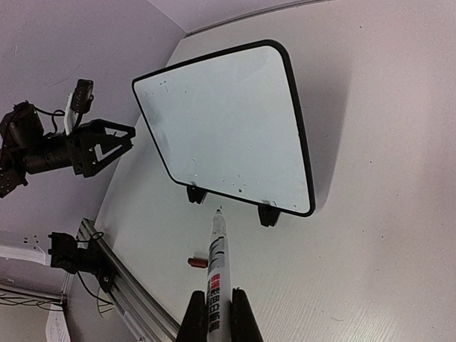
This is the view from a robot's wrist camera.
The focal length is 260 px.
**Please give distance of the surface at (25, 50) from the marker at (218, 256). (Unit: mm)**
~788 millimetres

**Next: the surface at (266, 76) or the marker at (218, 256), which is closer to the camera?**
The marker at (218, 256)

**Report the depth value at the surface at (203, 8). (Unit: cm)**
~70.4 centimetres

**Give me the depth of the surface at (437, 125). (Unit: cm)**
~25.0 centimetres

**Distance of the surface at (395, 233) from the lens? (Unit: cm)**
~24.9 centimetres

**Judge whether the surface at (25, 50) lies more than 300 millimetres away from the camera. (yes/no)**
Yes

